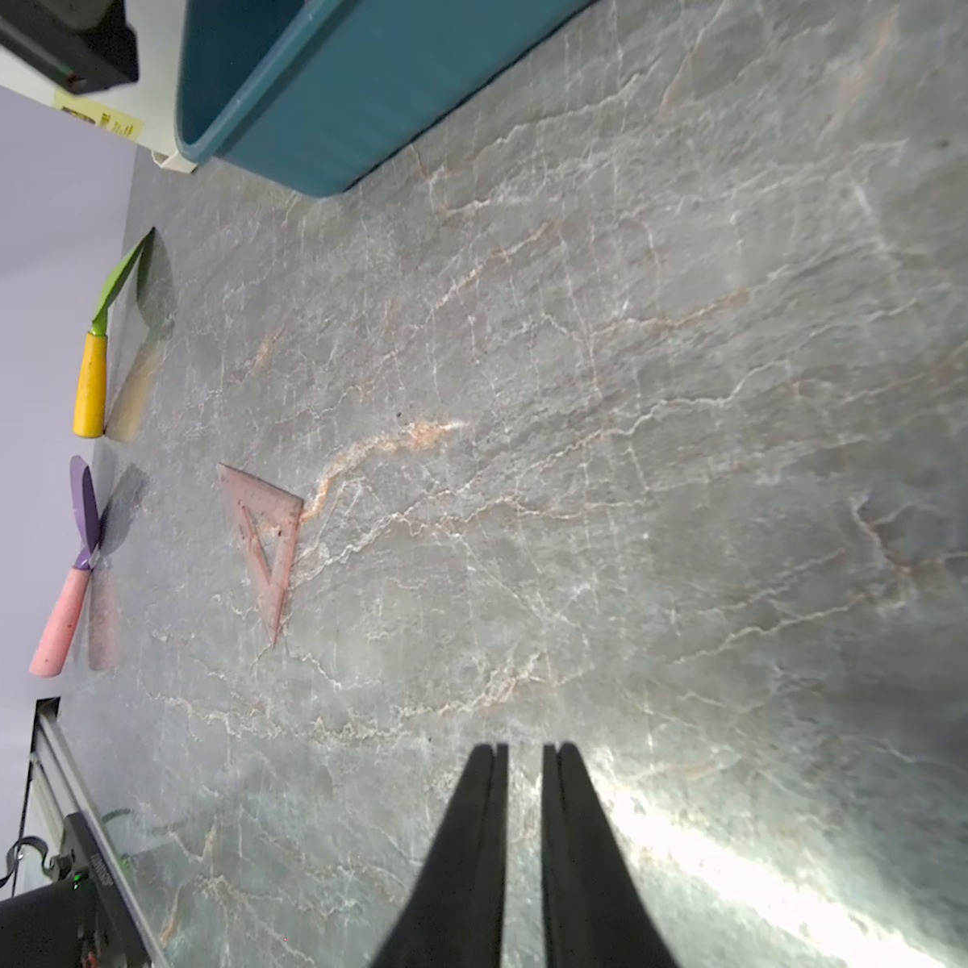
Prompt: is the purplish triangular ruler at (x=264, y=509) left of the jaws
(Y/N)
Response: Y

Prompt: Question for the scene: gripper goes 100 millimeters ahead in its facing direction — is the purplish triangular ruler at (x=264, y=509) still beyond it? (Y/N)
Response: Y

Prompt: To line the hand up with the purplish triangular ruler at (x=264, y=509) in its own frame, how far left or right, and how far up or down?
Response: 140 millimeters to the left, 61 millimeters down

